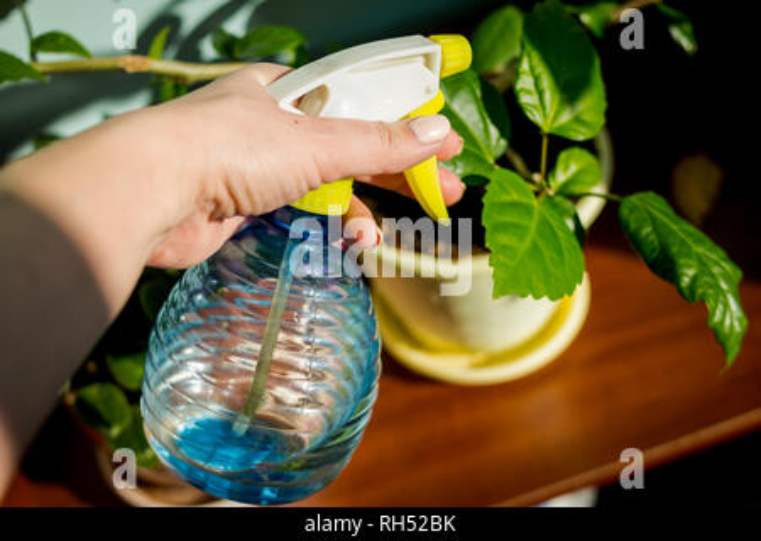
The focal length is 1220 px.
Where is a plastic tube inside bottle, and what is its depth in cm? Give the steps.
Location: (268, 342)
Endpoints: (240, 435), (293, 240)
Size in the image = √((293 - 240)² + (435 - 240)²) = 202 px
Physical size ≈ 8.6 cm
Depth = focal length × physical size / size in the image = 1220 × 8.6 / 202 = 51.9 cm
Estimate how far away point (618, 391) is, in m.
0.643
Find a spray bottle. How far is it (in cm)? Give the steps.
Location: (290, 306)
Endpoints: (212, 492), (408, 36)
Size in the image = √((408 - 212)² + (492 - 36)²) = 496 px
Physical size ≈ 22.3 cm
Depth = focal length × physical size / size in the image = 1220 × 22.3 / 496 = 54.9 cm
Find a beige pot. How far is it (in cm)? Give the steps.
Location: (477, 301)
Endpoints: (403, 327), (604, 203)
Size in the image = √((604 - 403)² + (327 - 203)²) = 236 px
Physical size ≈ 11.6 cm
Depth = focal length × physical size / size in the image = 1220 × 11.6 / 236 = 60.0 cm
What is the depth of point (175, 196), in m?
0.459
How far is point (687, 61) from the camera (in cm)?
69.0
